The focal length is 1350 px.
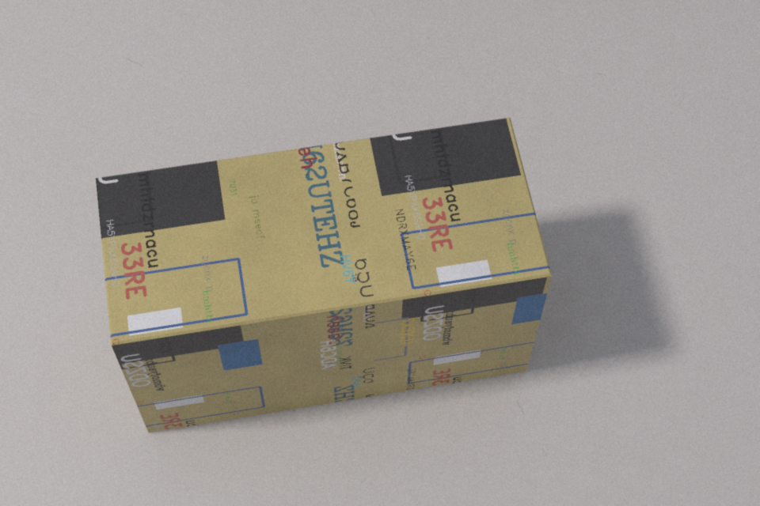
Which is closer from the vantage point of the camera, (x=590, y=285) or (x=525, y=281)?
(x=525, y=281)

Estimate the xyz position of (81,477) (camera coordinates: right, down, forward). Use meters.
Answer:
(-0.119, 0.089, 0.536)

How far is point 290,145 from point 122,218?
0.137 meters

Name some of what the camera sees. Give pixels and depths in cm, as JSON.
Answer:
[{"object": "box", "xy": [322, 273], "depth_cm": 47.7}]

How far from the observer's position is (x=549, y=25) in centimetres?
63.9

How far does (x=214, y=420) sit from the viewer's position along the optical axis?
21.42 inches

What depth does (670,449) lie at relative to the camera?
0.543 m

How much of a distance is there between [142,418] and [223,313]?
8.3cm

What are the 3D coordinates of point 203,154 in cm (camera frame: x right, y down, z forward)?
(-7.9, -4.4, 60.5)

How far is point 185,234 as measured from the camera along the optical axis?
0.484m

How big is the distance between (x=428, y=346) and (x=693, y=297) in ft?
0.426

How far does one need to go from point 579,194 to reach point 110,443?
0.228 metres

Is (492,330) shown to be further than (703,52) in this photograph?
No

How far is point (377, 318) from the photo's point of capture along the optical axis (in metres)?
0.484

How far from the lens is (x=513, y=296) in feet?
1.602

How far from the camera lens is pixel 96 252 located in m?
0.582

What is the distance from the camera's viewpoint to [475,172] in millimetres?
497

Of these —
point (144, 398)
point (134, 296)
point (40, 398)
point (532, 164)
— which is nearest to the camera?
point (134, 296)
